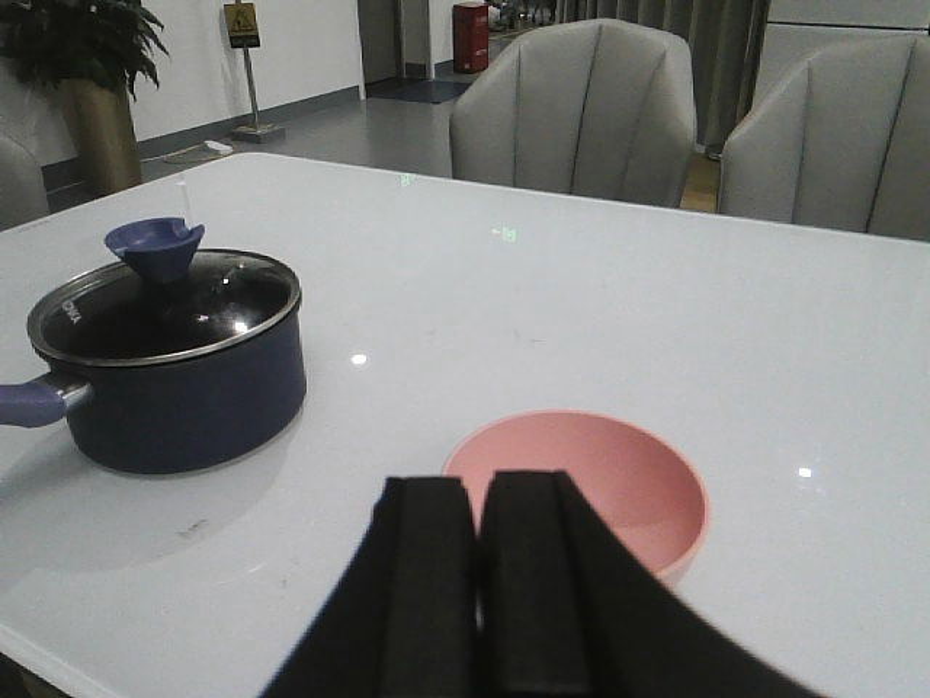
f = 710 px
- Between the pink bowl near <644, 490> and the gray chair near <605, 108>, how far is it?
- 112.3 cm
